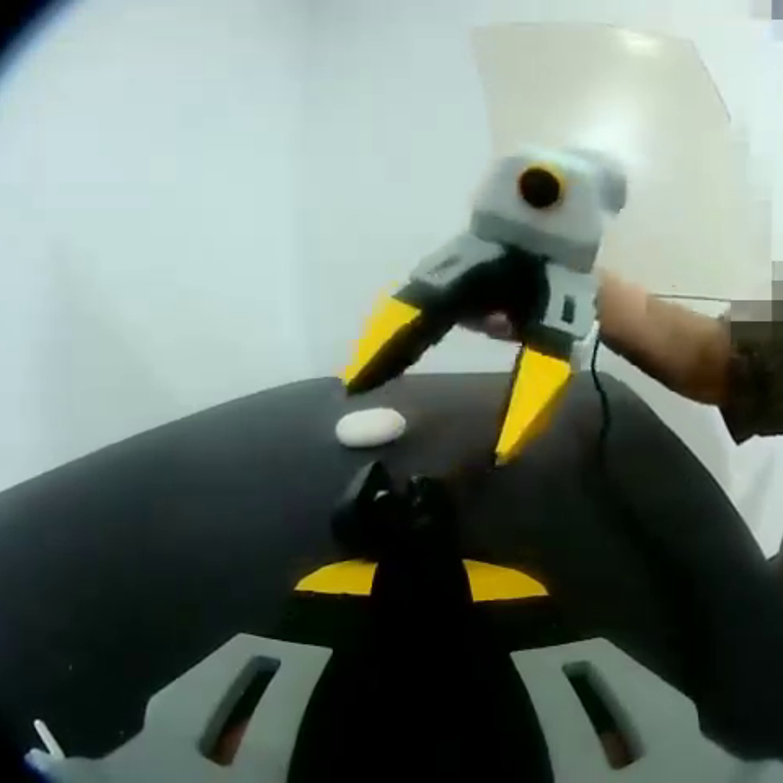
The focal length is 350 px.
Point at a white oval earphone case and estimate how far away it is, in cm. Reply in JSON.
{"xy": [371, 428], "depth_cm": 29.5}
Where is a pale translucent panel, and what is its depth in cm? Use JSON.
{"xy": [623, 147], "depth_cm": 43.9}
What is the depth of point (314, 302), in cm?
76.7
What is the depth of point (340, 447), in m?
0.307
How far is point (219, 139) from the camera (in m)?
0.476
